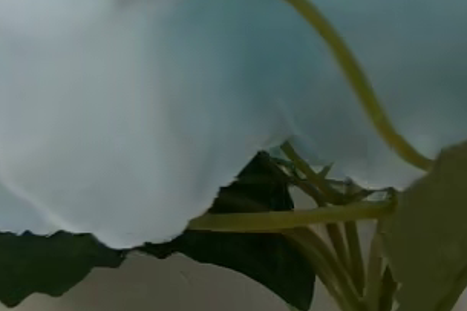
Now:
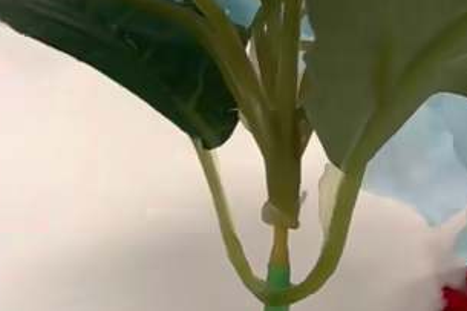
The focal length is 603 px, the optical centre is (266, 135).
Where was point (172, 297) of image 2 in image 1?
out of view
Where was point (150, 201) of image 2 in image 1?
out of view
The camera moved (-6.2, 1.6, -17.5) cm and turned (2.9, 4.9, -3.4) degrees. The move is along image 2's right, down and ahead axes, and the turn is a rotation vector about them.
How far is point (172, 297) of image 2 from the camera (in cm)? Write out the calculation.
Match in image 1: out of view, so can't triangulate
Depth by eye ≈ 28.9 cm
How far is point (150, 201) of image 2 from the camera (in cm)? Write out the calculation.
Match in image 1: out of view, so can't triangulate
Depth by eye ≈ 29.6 cm
